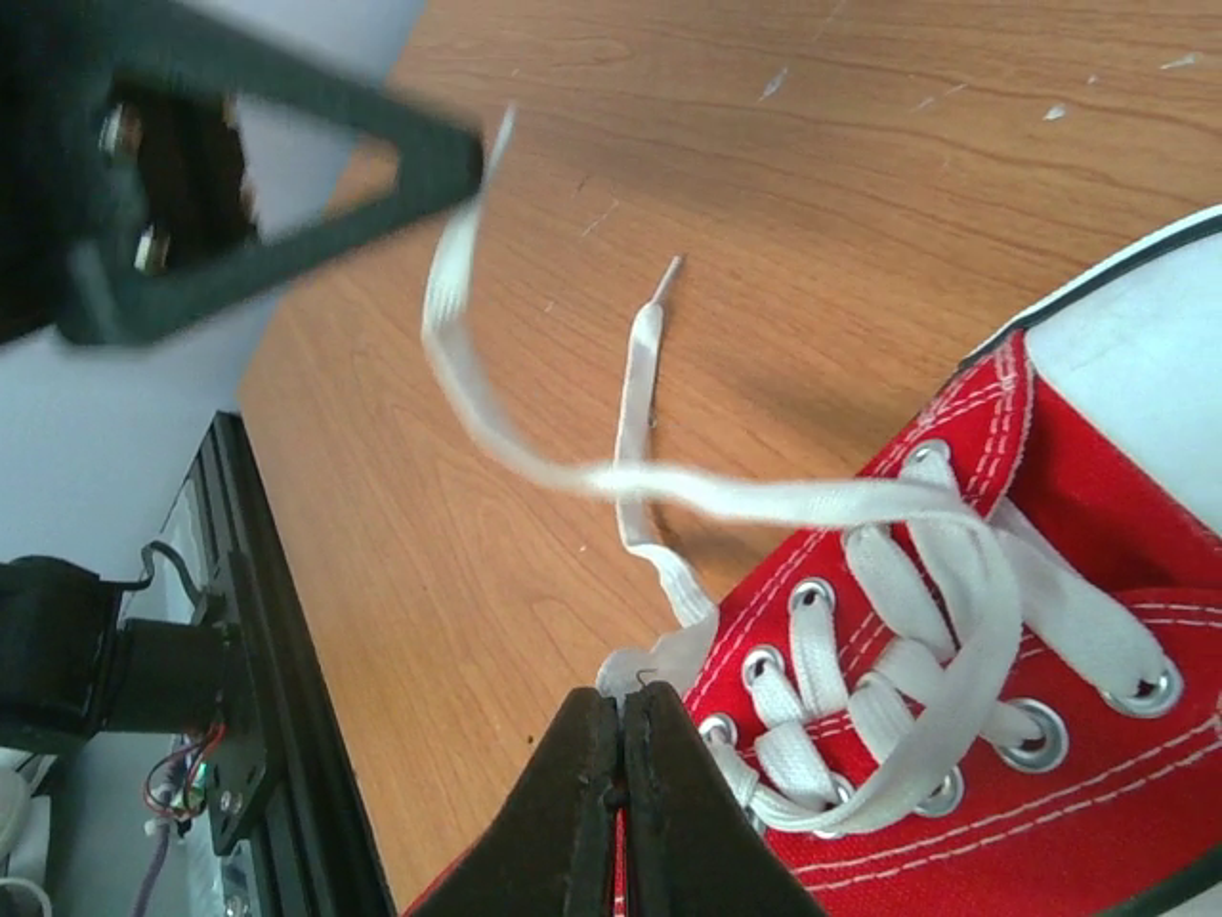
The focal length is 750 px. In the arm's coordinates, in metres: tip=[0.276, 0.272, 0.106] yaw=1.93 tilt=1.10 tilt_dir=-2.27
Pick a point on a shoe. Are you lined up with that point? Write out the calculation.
Shoe: at (951, 698)
Going straight down, the gripper lands at: (803, 743)
Error right in the image ≈ 0.026 m
Error up in the image ≈ 0.005 m
Image right, in the arm's axes = (cos(yaw), sin(yaw)) = (cos(1.93), sin(1.93)) = (-0.352, 0.936)
Image up, in the arm's axes = (-sin(yaw), cos(yaw)) = (-0.936, -0.352)
Move = error right * image right + error up * image up = 0.026 * (-0.352, 0.936) + 0.005 * (-0.936, -0.352) = (-0.014, 0.023) m
Goal = tip + move = (0.276, 0.272) + (-0.014, 0.023) = (0.262, 0.295) m
Length of the move = sqrt((-0.014)^2 + 0.023^2) = 0.027 m
Lined up (within 0.02 m)? 0.027 >= 0.02, so no
